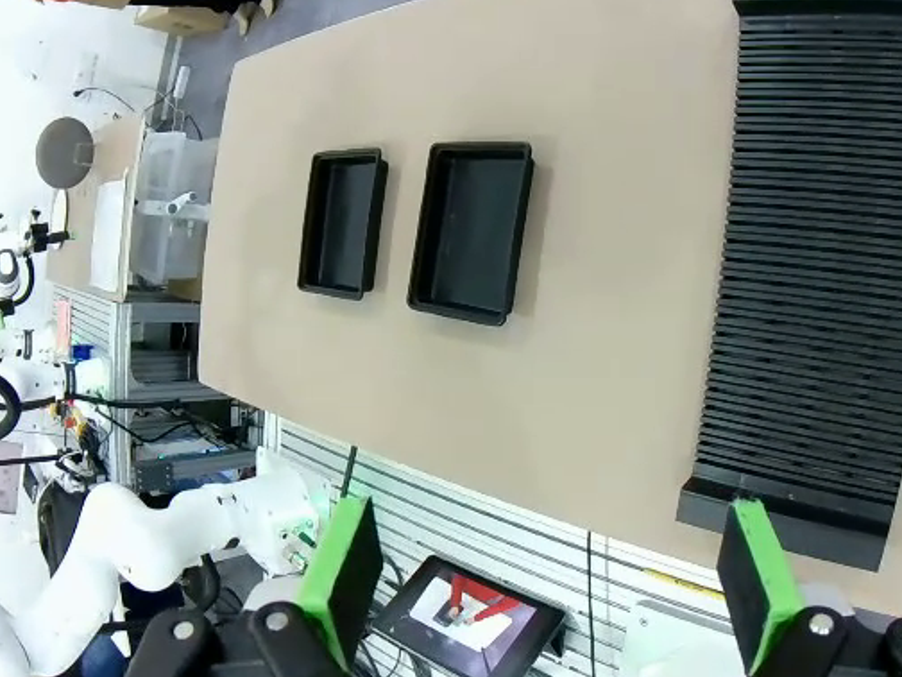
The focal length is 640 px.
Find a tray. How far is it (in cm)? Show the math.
Pixel: (478, 181)
Opposite edges: (457, 318), (484, 143)
Span in pixels = sqrt((484 - 457)**2 + (318 - 143)**2) = 177 px
Real span ~ 19.2 cm
Distance = focal length * real span / span in pixels = 640 * 19.2 / 177 = 69.4 cm
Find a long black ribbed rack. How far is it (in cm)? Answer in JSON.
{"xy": [833, 208], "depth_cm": 47.0}
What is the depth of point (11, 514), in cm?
224.9
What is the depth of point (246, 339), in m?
0.97
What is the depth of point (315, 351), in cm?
86.3
